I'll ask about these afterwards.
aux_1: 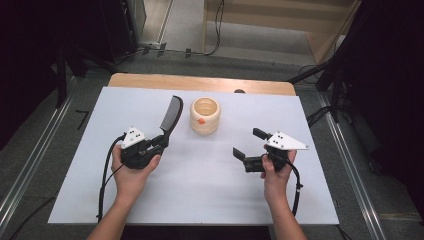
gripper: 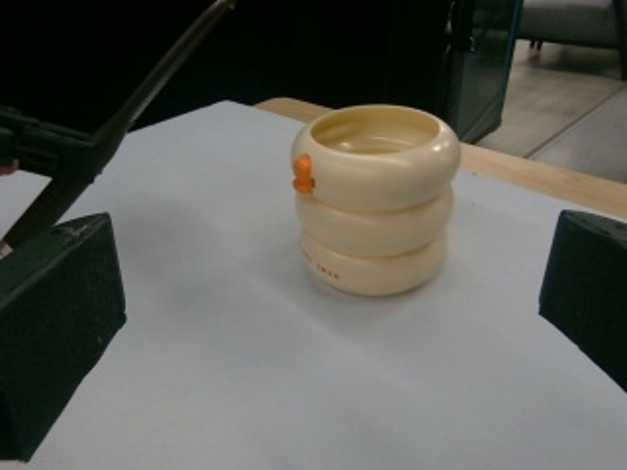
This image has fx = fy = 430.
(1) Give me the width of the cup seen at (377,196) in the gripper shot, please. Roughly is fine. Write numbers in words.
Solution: Ninety-five millimetres.
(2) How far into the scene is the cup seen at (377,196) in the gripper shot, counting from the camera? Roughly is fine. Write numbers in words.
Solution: Two hundred thirty-one millimetres.
